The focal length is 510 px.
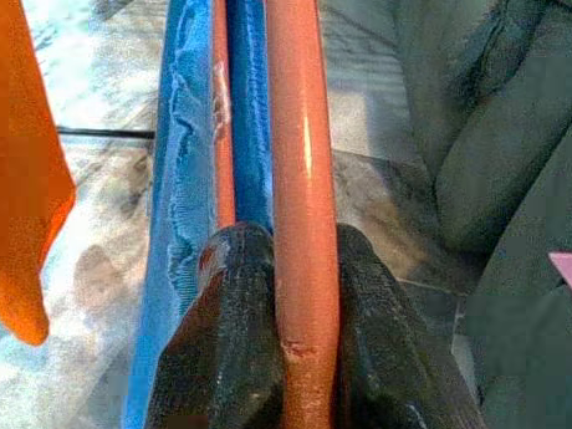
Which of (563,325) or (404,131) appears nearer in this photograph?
(563,325)

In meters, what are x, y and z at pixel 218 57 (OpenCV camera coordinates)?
(-0.017, -0.040, 0.129)

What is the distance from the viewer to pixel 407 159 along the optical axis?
1.108 m

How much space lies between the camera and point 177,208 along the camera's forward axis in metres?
0.131

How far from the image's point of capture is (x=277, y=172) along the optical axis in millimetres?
73

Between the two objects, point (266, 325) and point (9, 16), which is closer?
point (266, 325)

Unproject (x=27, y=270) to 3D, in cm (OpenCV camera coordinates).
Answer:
(-33.7, 7.3, 63.8)

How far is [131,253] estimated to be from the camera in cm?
91.8

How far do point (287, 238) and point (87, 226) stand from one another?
3.126 feet

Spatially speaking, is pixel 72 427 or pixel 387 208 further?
pixel 387 208

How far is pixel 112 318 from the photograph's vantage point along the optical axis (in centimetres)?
83.2

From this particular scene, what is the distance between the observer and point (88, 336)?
2.651 feet

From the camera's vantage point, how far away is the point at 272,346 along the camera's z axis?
0.061 m

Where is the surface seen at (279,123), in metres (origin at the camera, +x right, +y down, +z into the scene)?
(-0.001, -0.013, 0.075)

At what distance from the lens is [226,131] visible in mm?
120

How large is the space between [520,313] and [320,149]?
66.8 cm

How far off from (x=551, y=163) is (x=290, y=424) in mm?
659

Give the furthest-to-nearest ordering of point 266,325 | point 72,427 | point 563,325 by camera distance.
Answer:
point 72,427
point 563,325
point 266,325

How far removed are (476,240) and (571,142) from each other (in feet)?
0.918

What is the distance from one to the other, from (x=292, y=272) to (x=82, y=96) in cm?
123.1

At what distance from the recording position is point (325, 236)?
0.068 meters

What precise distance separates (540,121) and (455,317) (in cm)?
36.7

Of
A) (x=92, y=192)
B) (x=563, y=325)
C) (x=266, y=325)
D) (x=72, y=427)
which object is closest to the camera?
(x=266, y=325)
